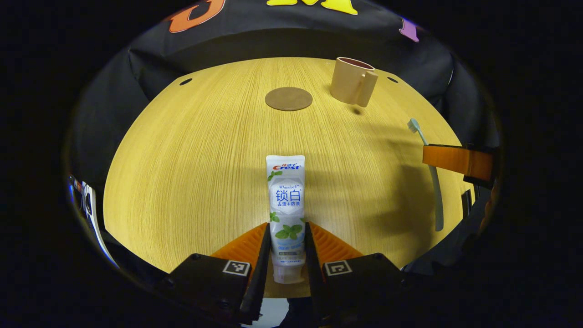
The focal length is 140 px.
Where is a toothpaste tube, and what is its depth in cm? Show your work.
Position in the image: (286, 212)
Opposite edges: (269, 219), (304, 219)
Size in the image = 304 - 269 = 35 px
Physical size ≈ 2.9 cm
Distance = focal length × physical size / size in the image = 140 × 2.9 / 35 = 11.6 cm
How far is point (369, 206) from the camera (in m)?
0.147
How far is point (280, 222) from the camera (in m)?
0.112
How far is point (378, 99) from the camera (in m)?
0.267
